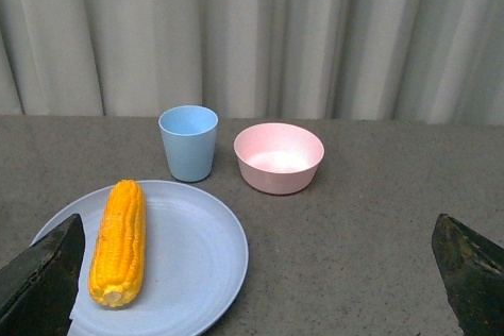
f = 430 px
What lateral correction lines the TCP up with the plate at x=197, y=244?
(A) left: 2.9 centimeters
(B) right: 2.9 centimeters
(A) left: 2.9 centimeters
Distance and direction, both horizontal and vertical, from the gripper's aim to the corn at x=116, y=270?
(A) right: 9.8 centimeters, down: 23.1 centimeters
(B) right: 9.8 centimeters, up: 23.1 centimeters
(C) left: 9.8 centimeters, down: 23.1 centimeters
(D) left: 9.8 centimeters, up: 23.1 centimeters
(C) left: 9.8 centimeters, down: 23.1 centimeters
How much approach distance remains between the fingertips and the corn at x=116, y=270?
(A) 28.8 centimeters
(B) 43.7 centimeters
(C) 19.0 centimeters
(C) 19.0 centimeters
What's the z-distance of the plate at x=197, y=244 from the camera?
(A) 21.6 centimeters
(B) 46.7 centimeters
(B) 46.7 centimeters
